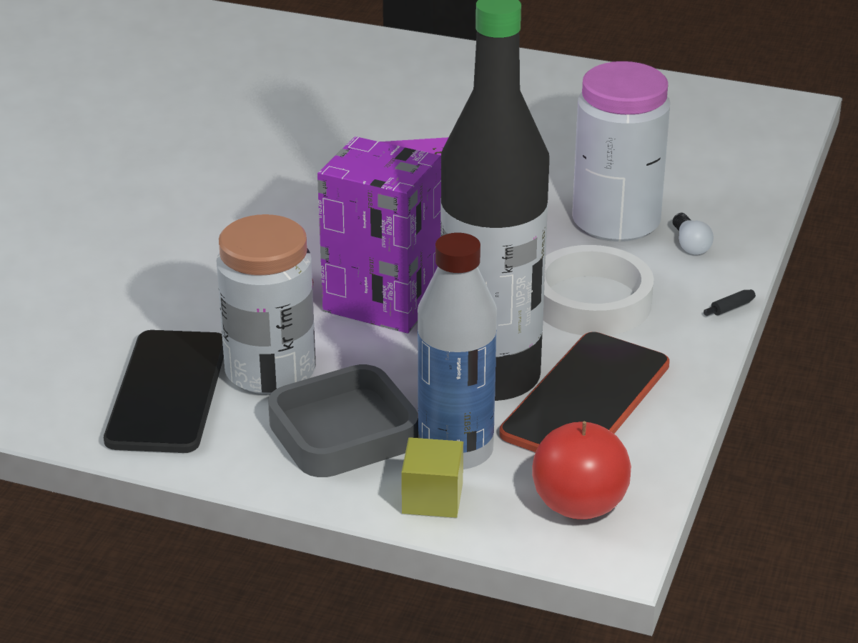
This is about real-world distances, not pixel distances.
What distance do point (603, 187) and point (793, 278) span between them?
1402 mm

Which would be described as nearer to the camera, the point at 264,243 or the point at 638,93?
the point at 264,243

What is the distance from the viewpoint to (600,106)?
1.494 metres

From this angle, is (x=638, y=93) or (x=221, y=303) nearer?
(x=221, y=303)

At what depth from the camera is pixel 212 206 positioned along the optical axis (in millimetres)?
1609

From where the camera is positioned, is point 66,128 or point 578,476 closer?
point 578,476

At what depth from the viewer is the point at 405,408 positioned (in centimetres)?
133.6

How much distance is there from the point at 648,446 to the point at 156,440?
0.351 metres

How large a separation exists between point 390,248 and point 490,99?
19.2 centimetres

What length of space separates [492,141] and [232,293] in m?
0.222

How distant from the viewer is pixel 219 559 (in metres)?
2.335

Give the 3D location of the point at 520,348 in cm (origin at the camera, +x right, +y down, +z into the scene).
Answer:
(6.7, 2.0, 135.8)

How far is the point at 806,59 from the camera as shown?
3486 millimetres

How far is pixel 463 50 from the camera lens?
1858 millimetres

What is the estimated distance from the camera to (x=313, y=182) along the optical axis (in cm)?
164.2

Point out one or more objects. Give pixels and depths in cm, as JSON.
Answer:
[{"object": "bulb", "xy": [693, 234], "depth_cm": 152.6}, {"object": "jar", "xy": [266, 303], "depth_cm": 133.2}]

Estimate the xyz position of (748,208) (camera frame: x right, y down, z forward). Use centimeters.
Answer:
(27.6, -9.7, 160.5)

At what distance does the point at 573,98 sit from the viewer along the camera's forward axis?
1.774 meters
